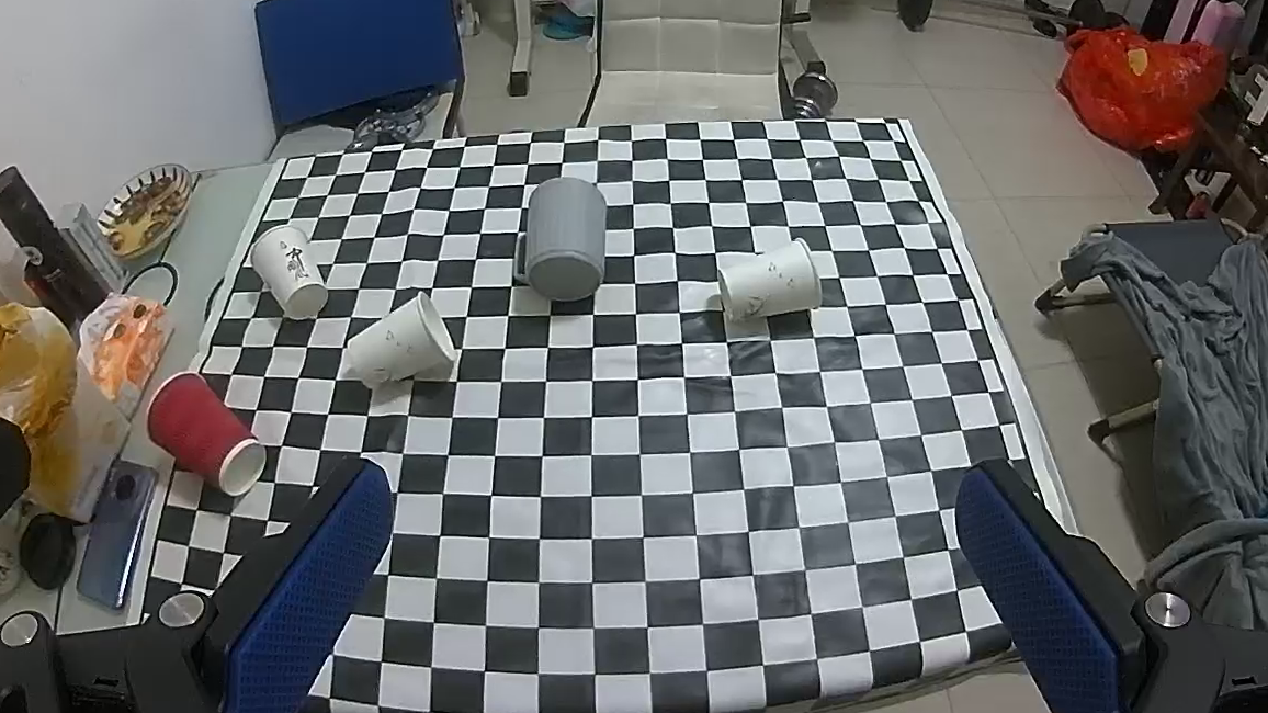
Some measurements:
Lengthwise, the grey mug comes in at around 13.1 centimeters.
The grey mug measures 8.4 centimeters across.
The checkered tablecloth at (636, 491) and the red paper cup at (203, 431) sit about 41.4 centimeters from each other.
Weighing the checkered tablecloth against the grey mug for camera distance, the nearer is the checkered tablecloth.
From the viewpoint of this photo, the red paper cup is 50.8 centimeters away.
